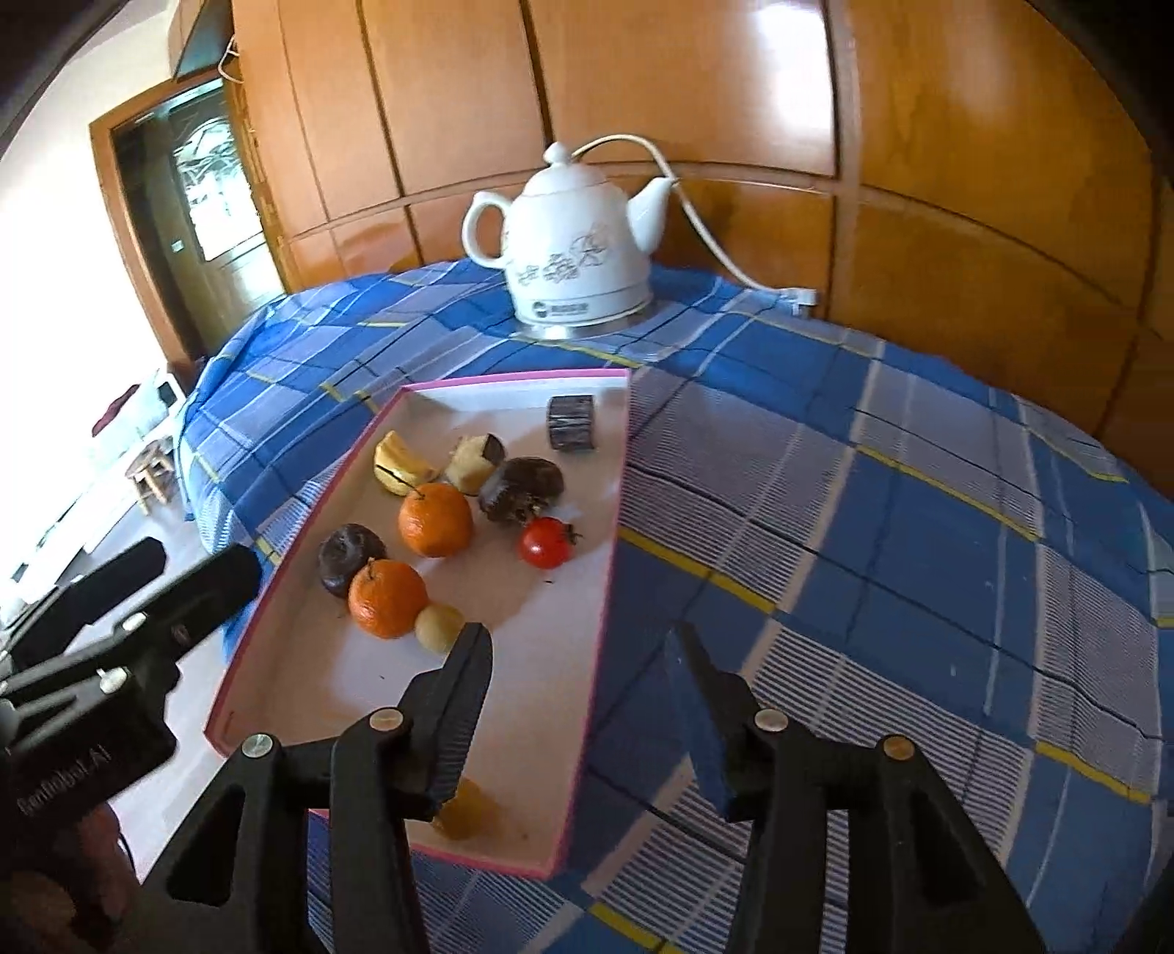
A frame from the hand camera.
To fit around the red cherry tomato at pixel <548, 541>, the fingers should spread 27 millimeters.
The cloth at pixel <874, 531> and the tray at pixel <303, 674> are 335 millimeters apart.
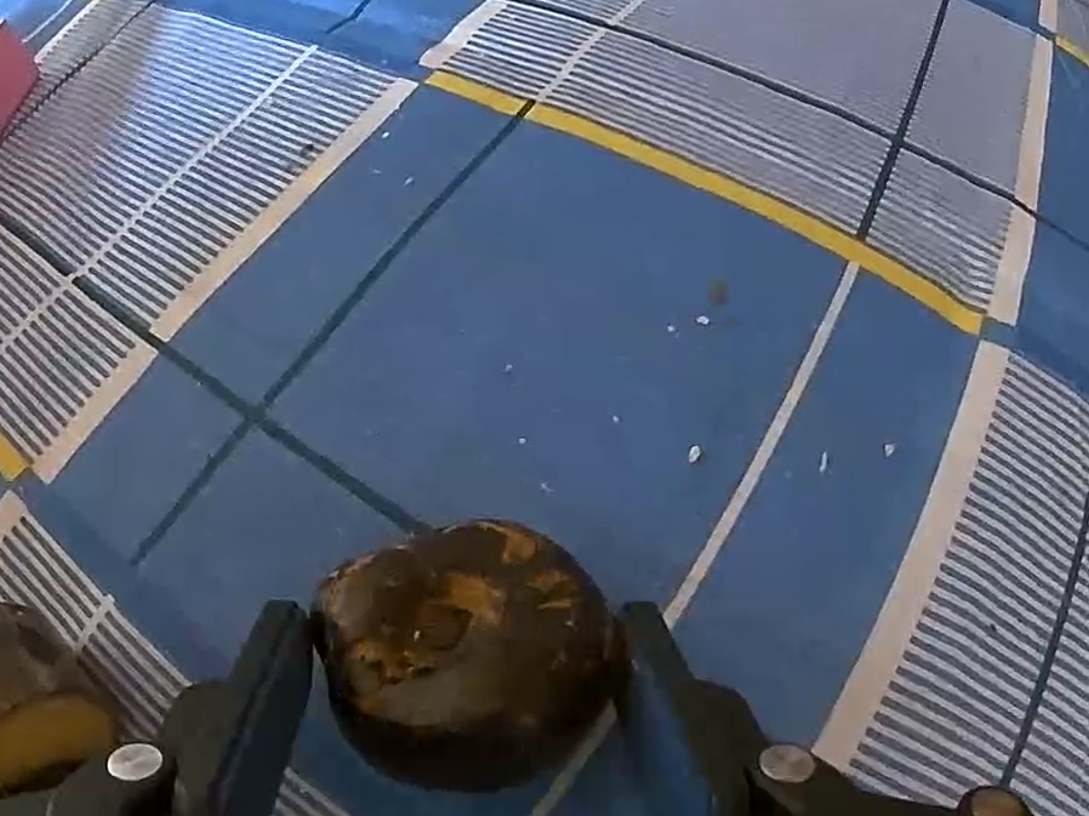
To fit around the dark round fruit at pixel <471, 648>, the fingers should spread 44 millimeters.
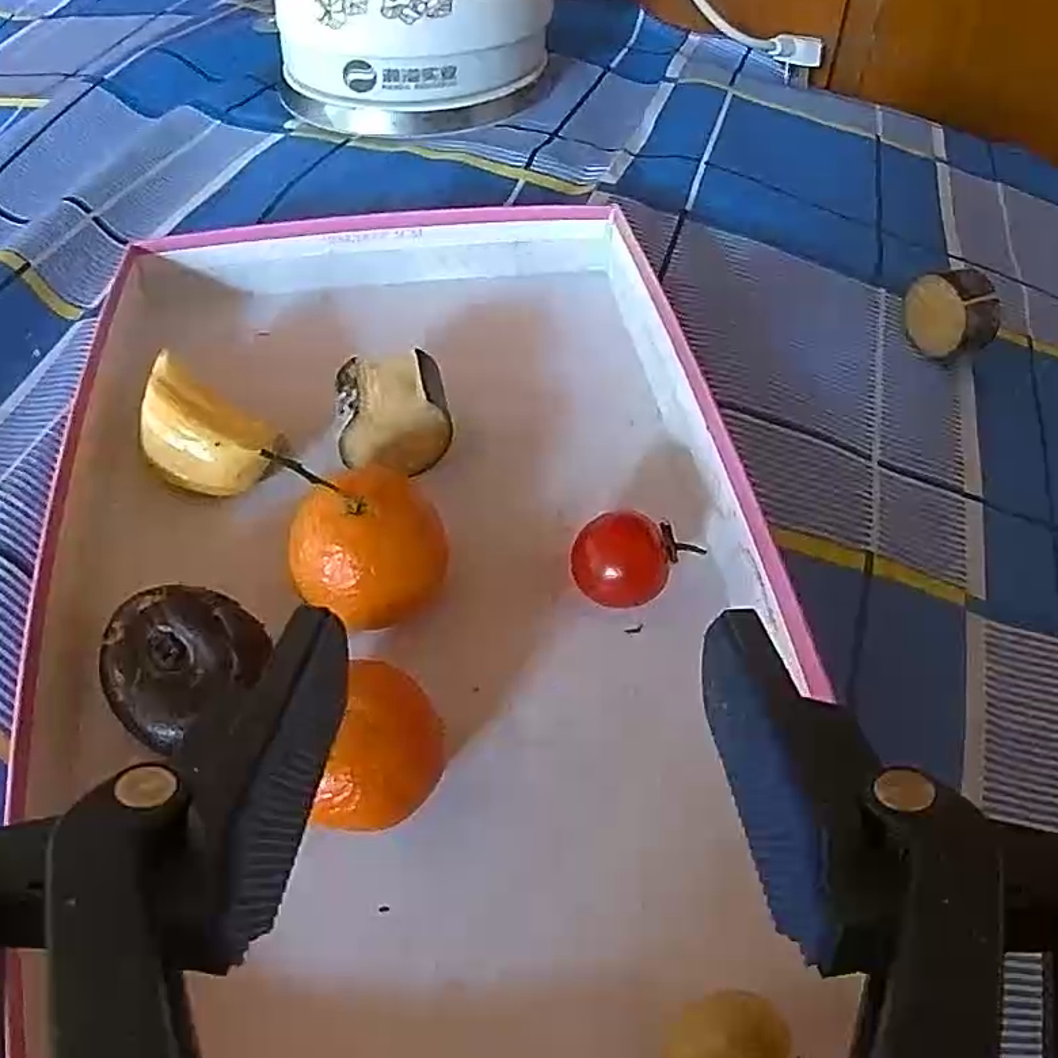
To fit around the tomato at pixel <624, 552>, the fingers should spread 27 millimeters.
